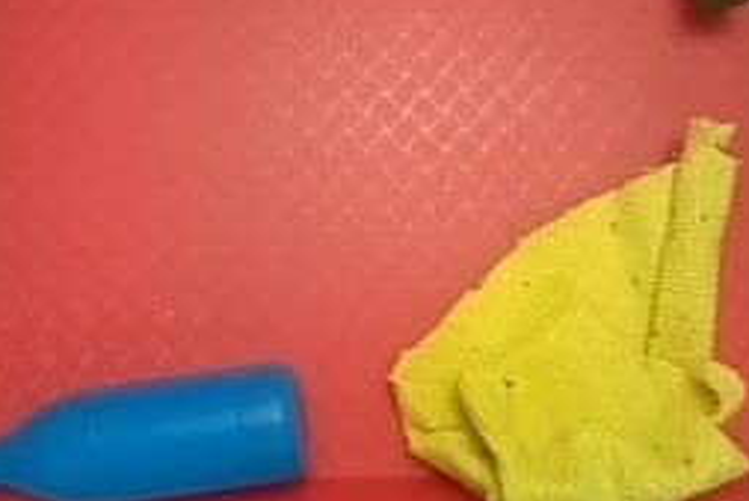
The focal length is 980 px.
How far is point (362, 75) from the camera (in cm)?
30.0
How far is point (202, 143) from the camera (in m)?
0.298
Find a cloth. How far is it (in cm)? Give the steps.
Location: (572, 395)
Endpoints: (431, 334), (715, 320)
Apparent size = √((715 − 431)² + (334 − 320)²) = 284 px
Real size ≈ 8.3 cm
Distance = focal length × real size / apparent size = 980 × 8.3 / 284 = 28.6 cm
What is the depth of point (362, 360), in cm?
29.3
